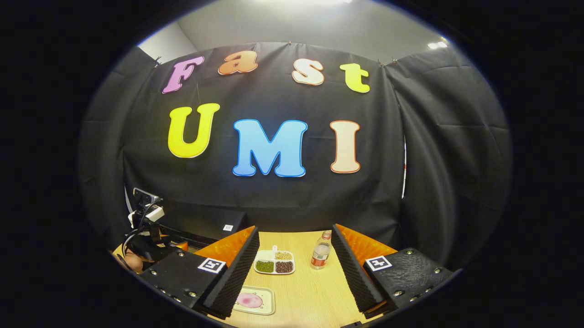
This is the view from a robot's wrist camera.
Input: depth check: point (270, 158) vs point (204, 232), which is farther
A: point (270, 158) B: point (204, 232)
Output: A
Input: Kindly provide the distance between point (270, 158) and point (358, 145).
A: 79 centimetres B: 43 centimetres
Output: B
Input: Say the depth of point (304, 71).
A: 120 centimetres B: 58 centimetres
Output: B
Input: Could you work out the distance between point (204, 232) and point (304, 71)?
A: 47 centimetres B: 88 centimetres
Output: B
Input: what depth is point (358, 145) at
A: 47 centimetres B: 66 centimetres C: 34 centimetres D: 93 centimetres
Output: B
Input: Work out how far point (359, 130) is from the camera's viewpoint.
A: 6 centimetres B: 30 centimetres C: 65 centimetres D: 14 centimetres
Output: C
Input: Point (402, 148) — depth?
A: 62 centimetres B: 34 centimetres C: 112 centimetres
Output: A
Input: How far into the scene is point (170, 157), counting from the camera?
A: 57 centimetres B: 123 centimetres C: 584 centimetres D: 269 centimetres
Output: A
